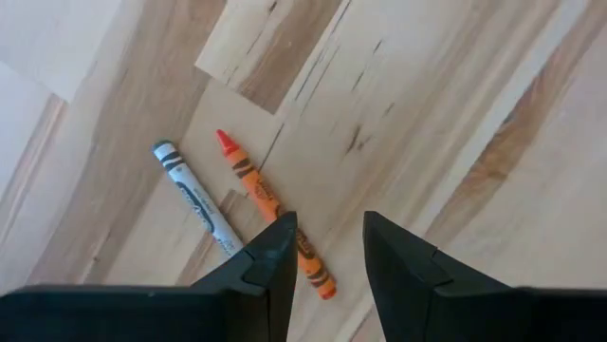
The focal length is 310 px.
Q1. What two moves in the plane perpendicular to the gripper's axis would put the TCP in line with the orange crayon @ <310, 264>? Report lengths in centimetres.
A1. left by 0.8 cm / down by 3.5 cm

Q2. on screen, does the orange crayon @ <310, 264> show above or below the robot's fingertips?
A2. below

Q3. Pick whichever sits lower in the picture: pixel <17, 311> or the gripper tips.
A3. pixel <17, 311>

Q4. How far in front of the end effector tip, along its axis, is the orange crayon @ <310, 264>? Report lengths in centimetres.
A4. 2.6 cm

